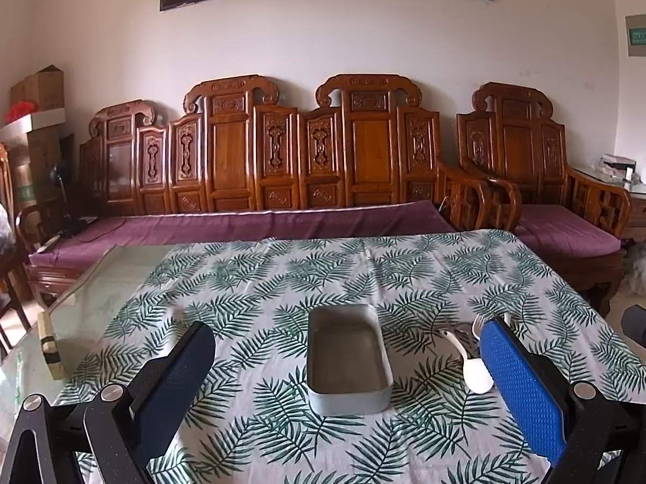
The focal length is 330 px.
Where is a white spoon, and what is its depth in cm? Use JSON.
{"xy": [476, 376], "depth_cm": 43.6}
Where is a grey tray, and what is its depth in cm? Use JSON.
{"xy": [349, 376], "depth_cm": 49.2}
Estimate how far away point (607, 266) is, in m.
1.119
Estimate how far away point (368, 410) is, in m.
0.416
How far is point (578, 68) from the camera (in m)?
1.466
